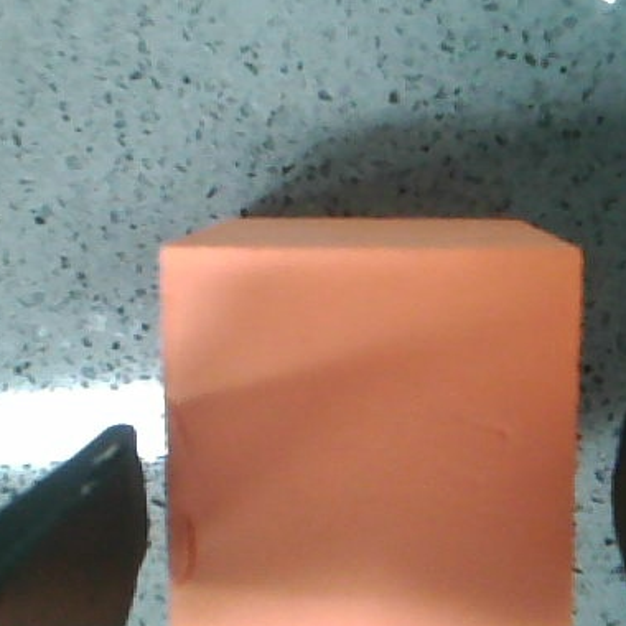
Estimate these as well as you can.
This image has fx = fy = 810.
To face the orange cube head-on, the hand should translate 0.4 cm left and 1.3 cm up.
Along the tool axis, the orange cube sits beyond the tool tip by 0.6 cm.
